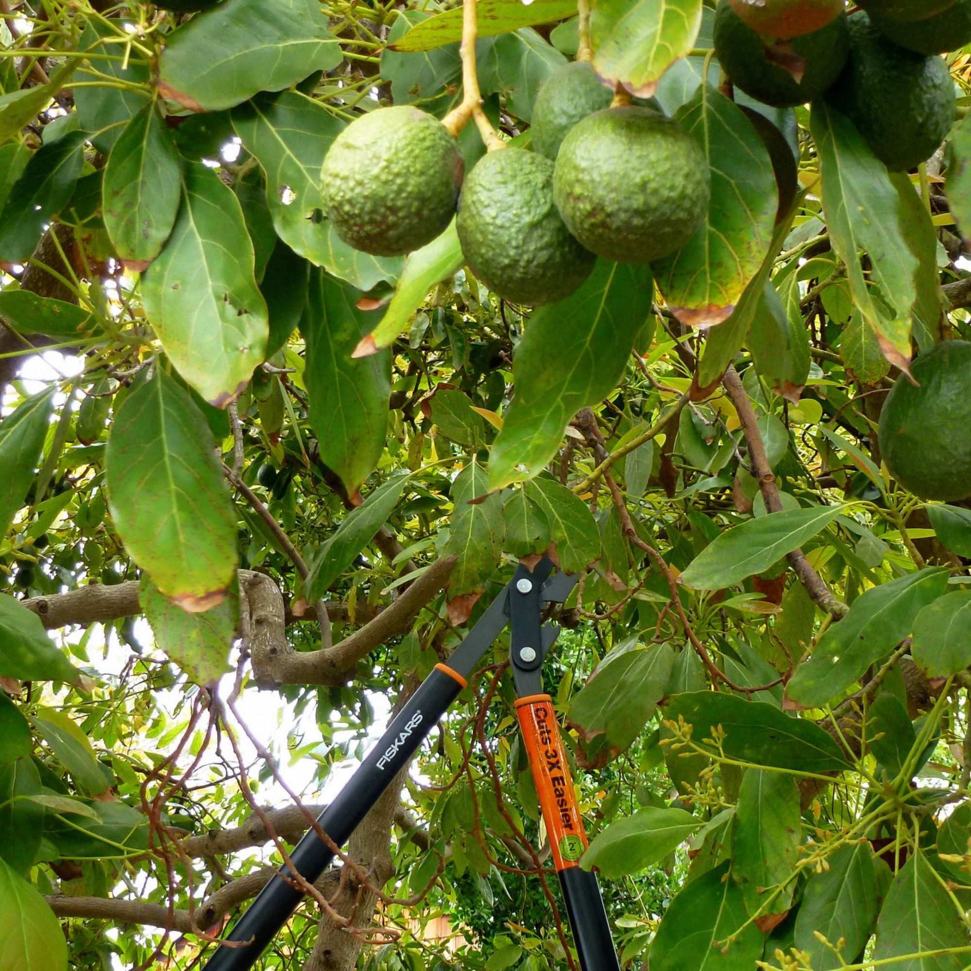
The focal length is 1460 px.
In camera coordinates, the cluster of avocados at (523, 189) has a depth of 75.7 cm.
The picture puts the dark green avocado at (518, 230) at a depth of 75.1 cm.
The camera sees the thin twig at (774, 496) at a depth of 132.6 cm.
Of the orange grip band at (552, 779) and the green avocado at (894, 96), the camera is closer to the green avocado.
